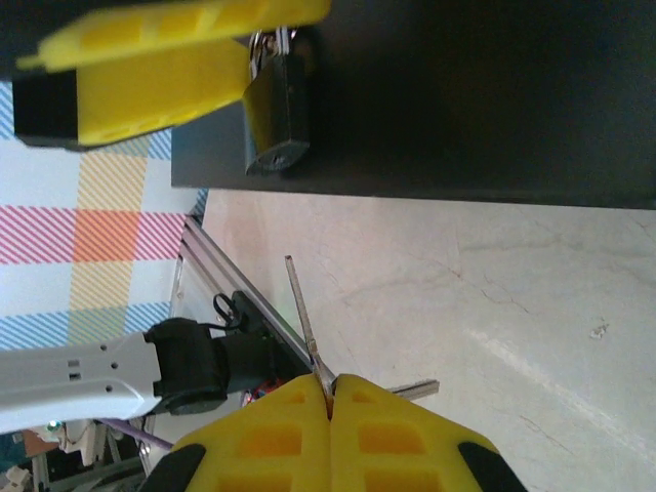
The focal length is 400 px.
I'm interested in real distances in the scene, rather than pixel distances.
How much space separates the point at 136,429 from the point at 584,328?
35.9 cm

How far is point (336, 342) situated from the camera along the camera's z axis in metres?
0.383

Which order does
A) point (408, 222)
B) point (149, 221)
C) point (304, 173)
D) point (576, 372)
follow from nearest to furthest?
point (304, 173) < point (576, 372) < point (408, 222) < point (149, 221)

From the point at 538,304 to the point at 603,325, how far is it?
3.4 cm

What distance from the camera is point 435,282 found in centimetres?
29.8

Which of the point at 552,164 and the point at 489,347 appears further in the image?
the point at 489,347

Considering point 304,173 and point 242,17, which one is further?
point 304,173

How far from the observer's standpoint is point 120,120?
12.5 cm

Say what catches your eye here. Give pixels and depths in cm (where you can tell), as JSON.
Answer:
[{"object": "key", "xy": [305, 317]}, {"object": "padlock", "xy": [277, 112], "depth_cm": 11.8}]

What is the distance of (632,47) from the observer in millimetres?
62

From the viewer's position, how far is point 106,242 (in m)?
0.617

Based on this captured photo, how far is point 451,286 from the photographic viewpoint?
287 millimetres

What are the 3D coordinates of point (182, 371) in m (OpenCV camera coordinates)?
(-0.128, 0.113, 0.365)

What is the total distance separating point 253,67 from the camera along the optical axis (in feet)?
0.450

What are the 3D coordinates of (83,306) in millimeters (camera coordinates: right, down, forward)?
(-386, 96, 644)

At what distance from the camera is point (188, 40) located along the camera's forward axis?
74 millimetres

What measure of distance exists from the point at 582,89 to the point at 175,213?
66.2 cm

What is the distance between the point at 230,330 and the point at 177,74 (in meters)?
0.428
